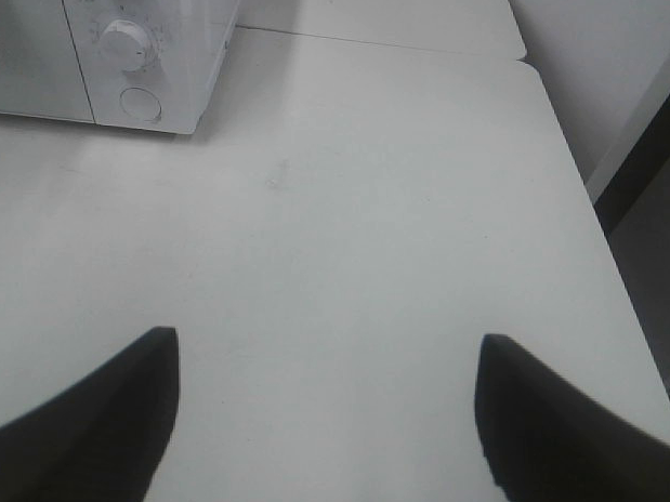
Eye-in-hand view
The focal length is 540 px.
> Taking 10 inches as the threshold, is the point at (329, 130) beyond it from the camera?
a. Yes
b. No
a
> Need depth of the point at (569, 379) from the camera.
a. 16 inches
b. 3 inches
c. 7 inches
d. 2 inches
a
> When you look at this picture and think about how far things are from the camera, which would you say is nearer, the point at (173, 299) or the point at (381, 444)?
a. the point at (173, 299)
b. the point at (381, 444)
b
